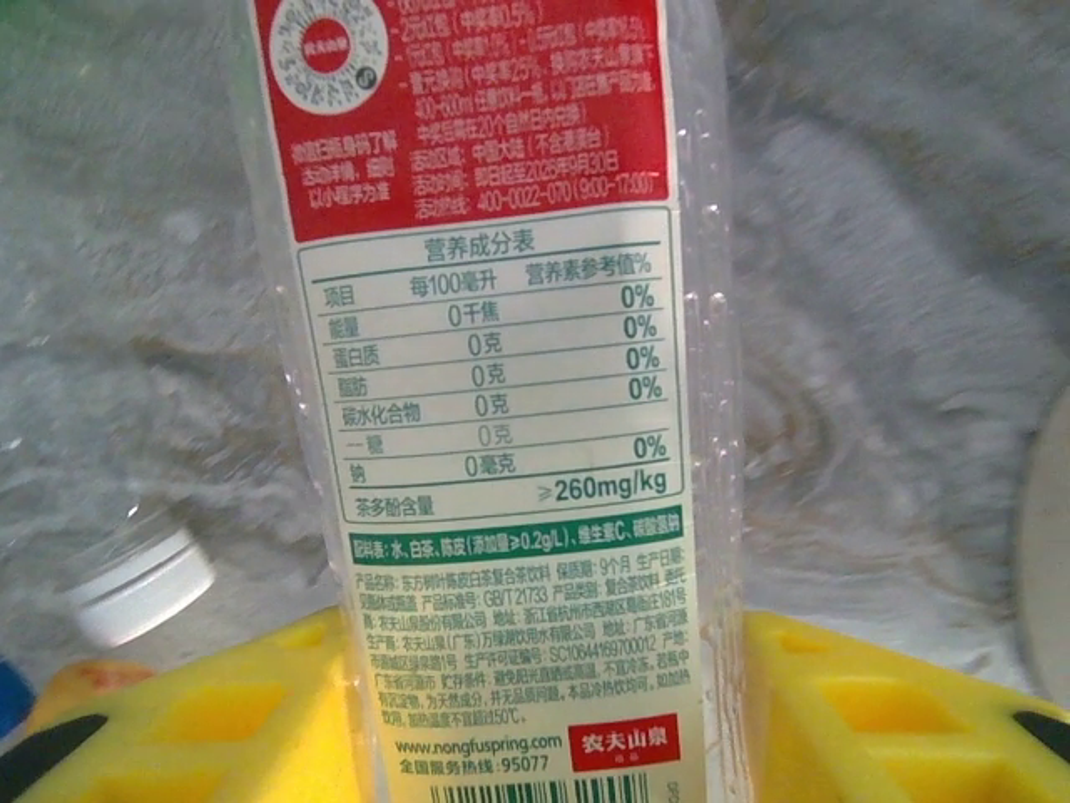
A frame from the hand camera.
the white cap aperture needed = 18 millimetres
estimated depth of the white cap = 165 millimetres
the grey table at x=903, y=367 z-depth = 257 millimetres
